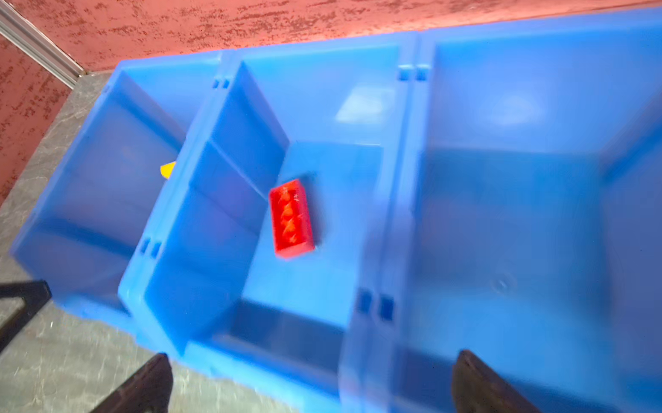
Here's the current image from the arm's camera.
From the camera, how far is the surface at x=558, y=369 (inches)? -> Estimated at 7.9 inches.
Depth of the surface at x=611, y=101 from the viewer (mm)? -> I'd say 207 millimetres.
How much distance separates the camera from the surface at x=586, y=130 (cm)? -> Roughly 22.9 centimetres from the viewpoint.
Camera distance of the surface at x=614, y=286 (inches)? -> Approximately 8.3 inches.
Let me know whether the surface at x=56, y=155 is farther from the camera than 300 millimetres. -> yes
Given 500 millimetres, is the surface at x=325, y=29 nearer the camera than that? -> yes
